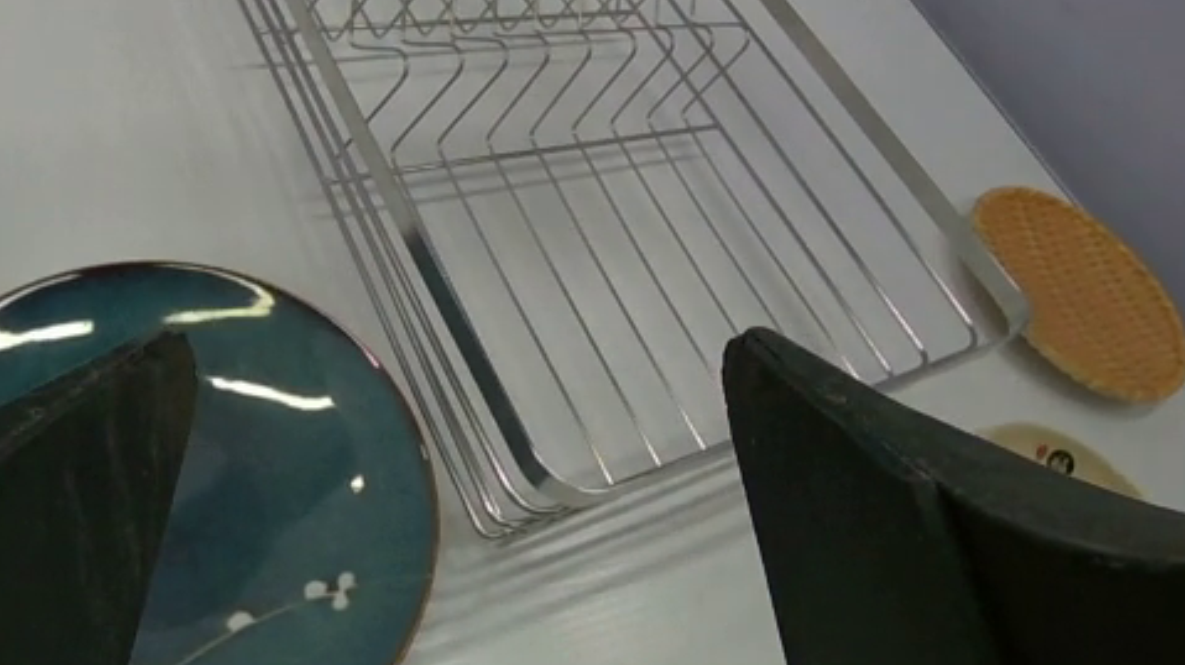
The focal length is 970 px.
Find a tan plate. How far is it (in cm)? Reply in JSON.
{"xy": [1084, 288], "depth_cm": 69.4}
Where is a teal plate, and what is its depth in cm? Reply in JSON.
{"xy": [295, 453], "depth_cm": 40.6}
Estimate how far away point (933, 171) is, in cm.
72.9
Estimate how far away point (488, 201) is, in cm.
54.5
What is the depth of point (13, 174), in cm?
44.9
